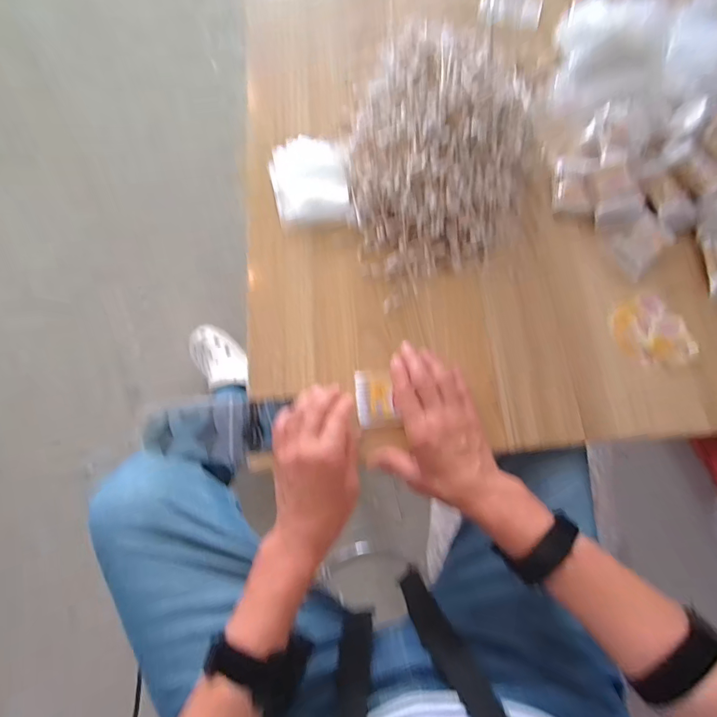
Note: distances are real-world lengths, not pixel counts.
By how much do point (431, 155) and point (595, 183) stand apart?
24.4 centimetres

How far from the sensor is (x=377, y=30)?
614 mm

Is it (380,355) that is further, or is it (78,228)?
(78,228)

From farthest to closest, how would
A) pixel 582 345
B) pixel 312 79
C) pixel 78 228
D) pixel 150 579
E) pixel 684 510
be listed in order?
pixel 78 228 → pixel 684 510 → pixel 312 79 → pixel 582 345 → pixel 150 579

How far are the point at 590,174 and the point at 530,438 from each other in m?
0.367

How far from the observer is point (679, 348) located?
0.485 metres

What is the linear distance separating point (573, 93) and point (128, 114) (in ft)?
3.935

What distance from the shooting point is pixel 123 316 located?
37.06 inches

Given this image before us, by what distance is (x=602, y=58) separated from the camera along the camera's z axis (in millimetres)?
586

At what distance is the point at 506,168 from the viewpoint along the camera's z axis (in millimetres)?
471

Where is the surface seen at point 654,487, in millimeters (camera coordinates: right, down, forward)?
(714, 310, 944)

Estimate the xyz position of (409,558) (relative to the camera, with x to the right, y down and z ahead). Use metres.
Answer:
(0.114, 0.446, 0.875)

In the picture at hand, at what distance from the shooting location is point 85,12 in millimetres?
1213

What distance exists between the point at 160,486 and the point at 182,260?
71.2cm

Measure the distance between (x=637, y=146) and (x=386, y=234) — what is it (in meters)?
0.368

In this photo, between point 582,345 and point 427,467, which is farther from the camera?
point 582,345

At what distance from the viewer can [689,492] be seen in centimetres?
93.8

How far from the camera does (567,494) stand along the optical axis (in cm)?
44.8

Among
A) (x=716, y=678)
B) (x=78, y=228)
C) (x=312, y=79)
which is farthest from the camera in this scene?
(x=78, y=228)

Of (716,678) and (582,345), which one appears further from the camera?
(582,345)

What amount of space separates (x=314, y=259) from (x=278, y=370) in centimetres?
15.1

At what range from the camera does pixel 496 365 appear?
47.7cm

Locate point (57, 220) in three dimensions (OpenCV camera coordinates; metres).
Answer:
(-0.804, -0.370, 1.047)
